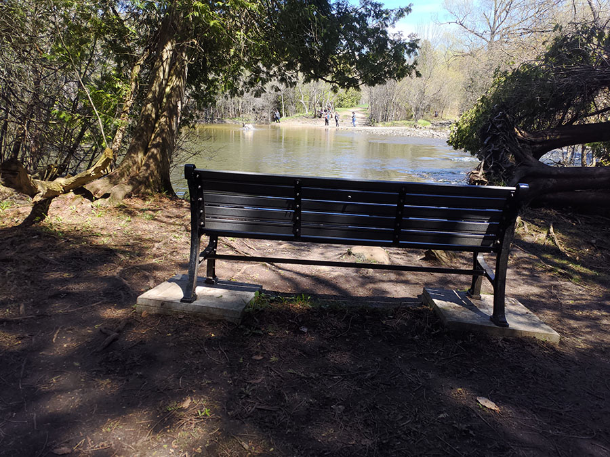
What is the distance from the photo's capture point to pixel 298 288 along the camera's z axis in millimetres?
4453

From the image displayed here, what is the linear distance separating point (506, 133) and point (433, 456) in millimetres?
9208

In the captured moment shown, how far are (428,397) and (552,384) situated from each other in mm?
897

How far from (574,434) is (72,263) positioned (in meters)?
4.36

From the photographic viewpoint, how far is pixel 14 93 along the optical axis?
6293mm

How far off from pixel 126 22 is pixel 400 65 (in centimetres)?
587

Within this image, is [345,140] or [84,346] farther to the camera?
[345,140]

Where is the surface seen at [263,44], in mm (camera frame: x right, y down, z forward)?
(-789, -3549, 8117)

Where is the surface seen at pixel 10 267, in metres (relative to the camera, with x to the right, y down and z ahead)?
(-2.75, 0.36, 3.94)

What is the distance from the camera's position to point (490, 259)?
6.38m

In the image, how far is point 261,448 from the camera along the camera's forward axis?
6.61ft

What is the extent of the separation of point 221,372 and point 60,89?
7636mm

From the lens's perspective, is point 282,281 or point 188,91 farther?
point 188,91

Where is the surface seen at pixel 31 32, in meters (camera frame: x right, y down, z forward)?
(-4.35, -3.12, 6.70)

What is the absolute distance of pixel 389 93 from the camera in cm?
7019

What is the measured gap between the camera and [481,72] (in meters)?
17.5

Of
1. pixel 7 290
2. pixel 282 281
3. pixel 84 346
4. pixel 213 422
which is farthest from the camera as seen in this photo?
pixel 282 281

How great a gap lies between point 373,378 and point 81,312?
7.45ft

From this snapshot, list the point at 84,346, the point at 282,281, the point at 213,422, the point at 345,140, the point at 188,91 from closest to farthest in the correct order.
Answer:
1. the point at 213,422
2. the point at 84,346
3. the point at 282,281
4. the point at 188,91
5. the point at 345,140

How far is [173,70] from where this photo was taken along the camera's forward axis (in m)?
7.76

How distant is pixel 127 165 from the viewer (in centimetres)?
731

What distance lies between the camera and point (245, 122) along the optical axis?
61.2 metres

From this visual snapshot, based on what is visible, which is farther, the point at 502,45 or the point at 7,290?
the point at 502,45
